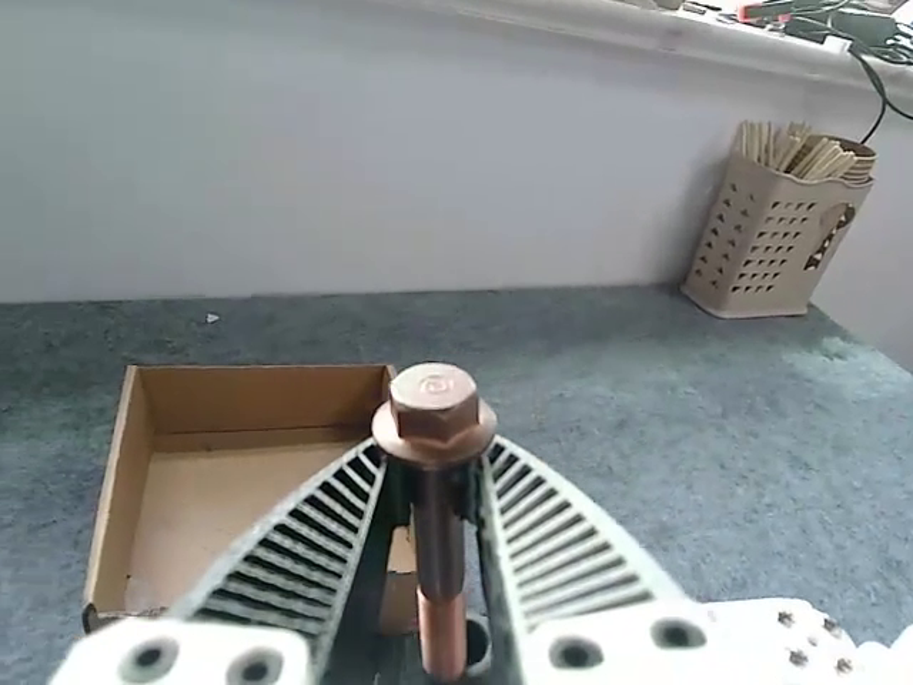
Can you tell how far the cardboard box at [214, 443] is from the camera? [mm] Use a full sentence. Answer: The cardboard box at [214, 443] is at a depth of 390 mm.
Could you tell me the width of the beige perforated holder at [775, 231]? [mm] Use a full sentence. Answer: The estimated width of the beige perforated holder at [775, 231] is 141 mm.
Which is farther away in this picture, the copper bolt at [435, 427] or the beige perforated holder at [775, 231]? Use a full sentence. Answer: Comparing the copper bolt at [435, 427] with the beige perforated holder at [775, 231], the object at greater depth is the beige perforated holder.
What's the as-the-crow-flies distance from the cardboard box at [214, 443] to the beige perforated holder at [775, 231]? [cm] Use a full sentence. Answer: A straight line from the cardboard box at [214, 443] to the beige perforated holder at [775, 231] would be 54.9 cm long.
